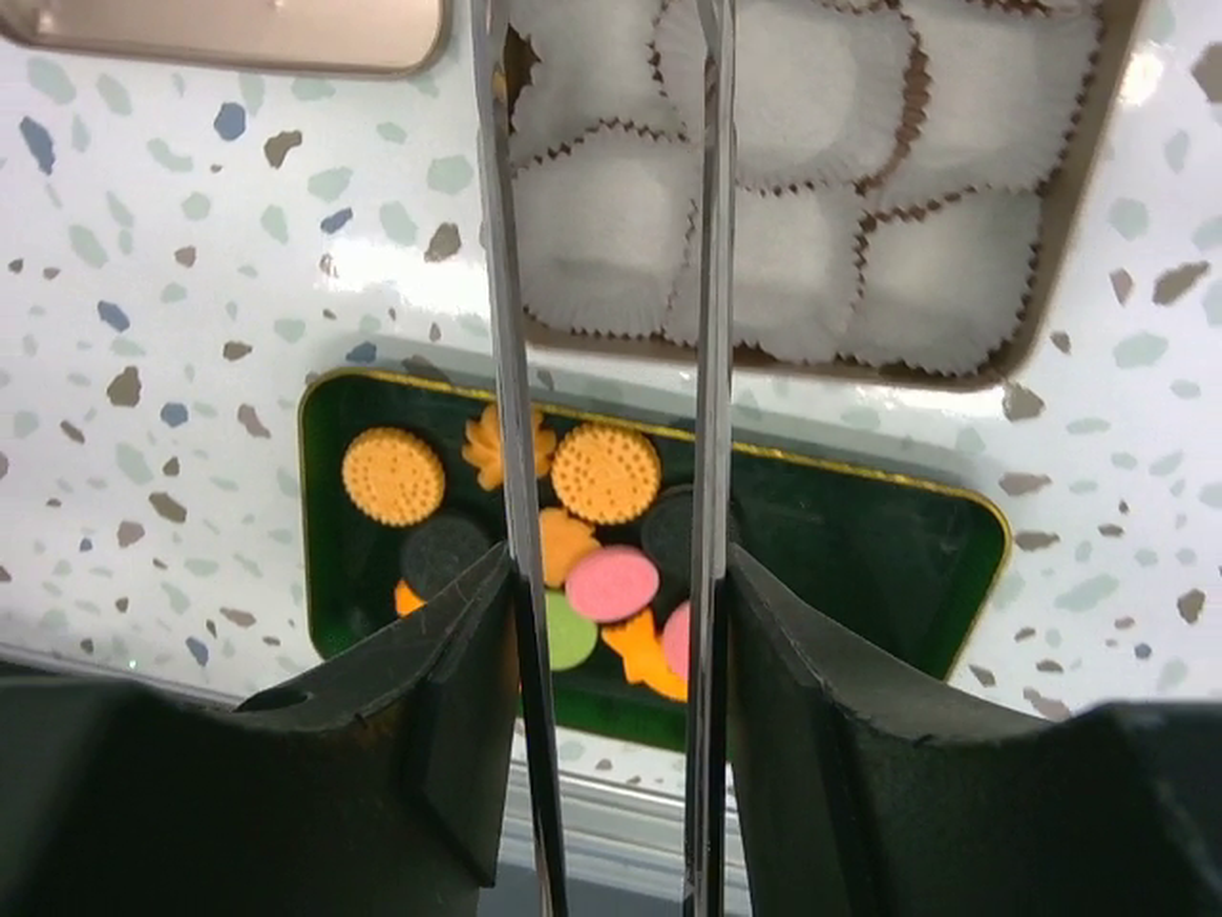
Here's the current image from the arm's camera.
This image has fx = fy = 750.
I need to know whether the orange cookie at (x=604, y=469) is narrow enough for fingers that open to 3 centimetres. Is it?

No

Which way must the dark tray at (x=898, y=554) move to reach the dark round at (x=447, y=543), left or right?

Left

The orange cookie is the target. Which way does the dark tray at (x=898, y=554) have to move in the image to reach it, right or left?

Left

